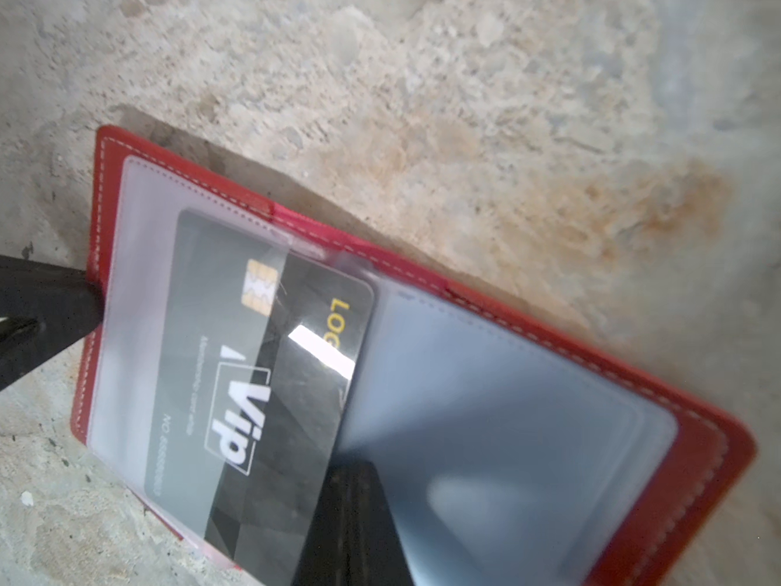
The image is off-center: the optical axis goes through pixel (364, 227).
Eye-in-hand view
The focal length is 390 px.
Q: What would the camera-frame (x right, y down, z forward) coordinates of the black credit card be, in mm, if you shifted the origin to the gripper's fingertips?
A: (-20, -38, 6)
